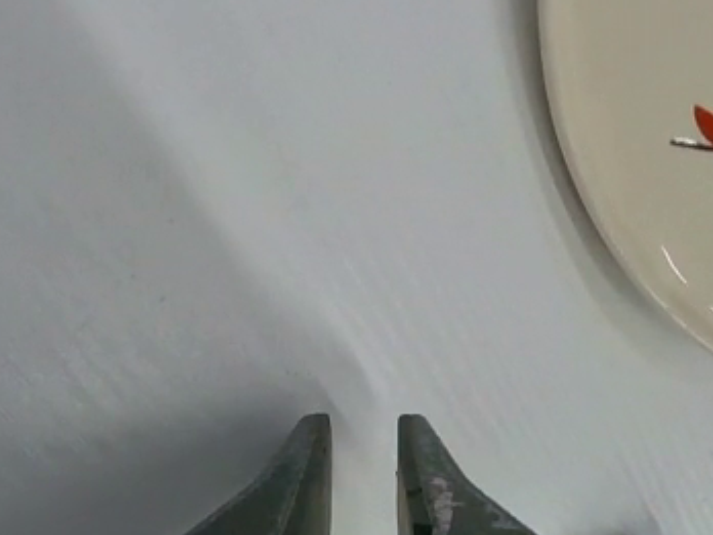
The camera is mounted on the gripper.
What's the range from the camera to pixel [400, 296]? Approx. 16.1 centimeters
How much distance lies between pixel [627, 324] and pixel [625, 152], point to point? Approx. 4.3 centimeters
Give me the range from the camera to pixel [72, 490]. Approx. 12.0 centimeters
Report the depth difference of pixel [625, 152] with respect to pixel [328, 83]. Approx. 4.0 centimeters
